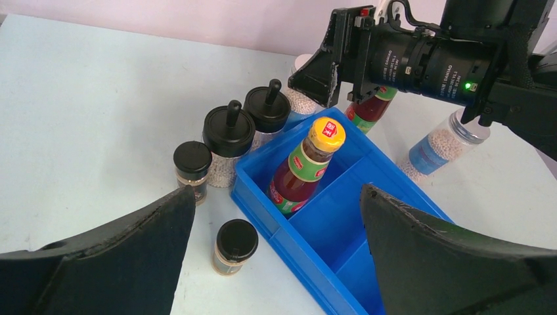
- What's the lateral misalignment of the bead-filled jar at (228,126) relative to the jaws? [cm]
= left 5.8
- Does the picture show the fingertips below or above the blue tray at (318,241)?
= above
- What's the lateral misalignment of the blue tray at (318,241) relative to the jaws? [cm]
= right 5.7
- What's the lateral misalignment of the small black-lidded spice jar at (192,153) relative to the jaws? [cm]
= left 9.4
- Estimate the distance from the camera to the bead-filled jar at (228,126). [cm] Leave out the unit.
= 33.1
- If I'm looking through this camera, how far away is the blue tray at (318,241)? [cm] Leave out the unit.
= 40.2
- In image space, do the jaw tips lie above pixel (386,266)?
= yes
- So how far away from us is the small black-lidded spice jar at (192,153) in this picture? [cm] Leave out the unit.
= 30.9
